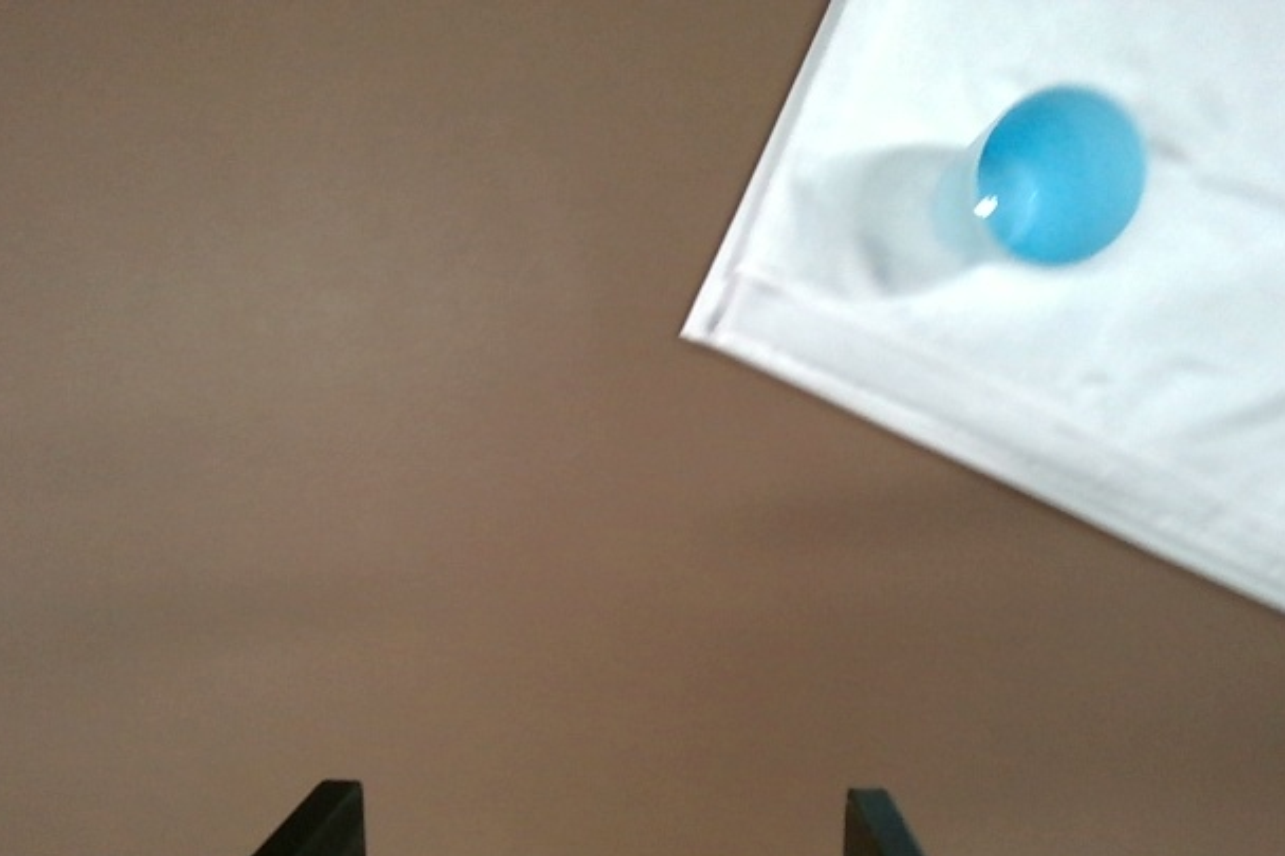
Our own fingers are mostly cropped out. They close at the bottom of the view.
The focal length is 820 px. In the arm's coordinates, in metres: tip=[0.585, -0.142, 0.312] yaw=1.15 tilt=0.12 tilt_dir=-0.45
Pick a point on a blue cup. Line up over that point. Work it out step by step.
Blue cup: at (1057, 168)
Where the gripper would land: (641, 512)
Gap right in the picture: about 0.216 m
Gap up in the picture: about 0.179 m
Picture right, in the arm's axes = (cos(yaw), sin(yaw)) = (cos(1.15), sin(1.15)) = (0.408, 0.913)
Picture up, in the arm's axes = (-sin(yaw), cos(yaw)) = (-0.913, 0.408)
Move = gap right * picture right + gap up * picture up = 0.216 * (0.408, 0.913) + 0.179 * (-0.913, 0.408) = (-0.075, 0.270) m
Goal = tip + move = (0.585, -0.142) + (-0.075, 0.270) = (0.510, 0.128) m
Length of the move = sqrt((-0.075)^2 + 0.270^2) = 0.280 m
Lined up already (within 0.02 m)? 0.280 >= 0.02, so no
